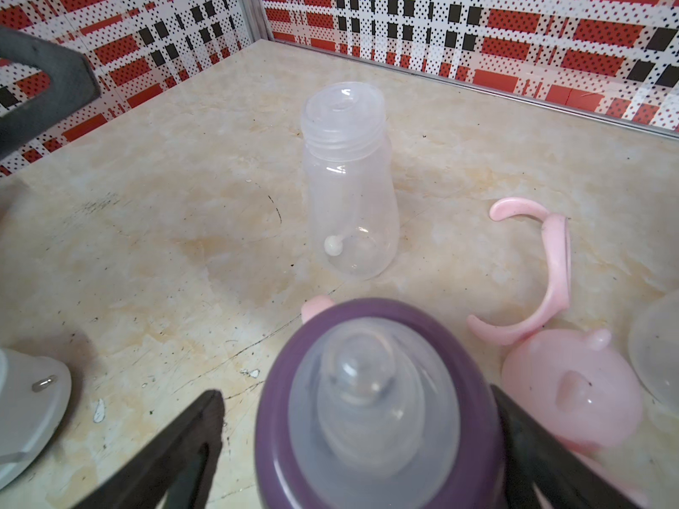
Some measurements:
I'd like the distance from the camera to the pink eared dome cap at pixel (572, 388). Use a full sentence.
The z-distance from the camera to the pink eared dome cap at pixel (572, 388) is 6.3 in.

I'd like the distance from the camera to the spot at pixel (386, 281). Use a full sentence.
The z-distance from the camera to the spot at pixel (386, 281) is 10.3 in.

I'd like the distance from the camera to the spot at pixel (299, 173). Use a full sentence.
The z-distance from the camera to the spot at pixel (299, 173) is 14.1 in.

